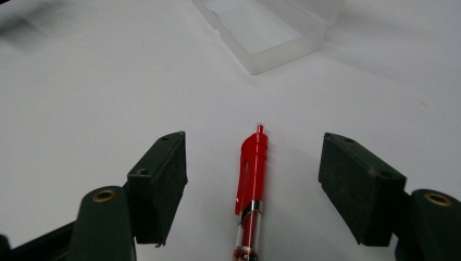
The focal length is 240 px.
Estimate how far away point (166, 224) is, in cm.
7.5
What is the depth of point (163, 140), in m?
0.09
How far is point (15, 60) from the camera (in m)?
0.28
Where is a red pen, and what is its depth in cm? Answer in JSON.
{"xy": [250, 191], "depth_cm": 12.6}
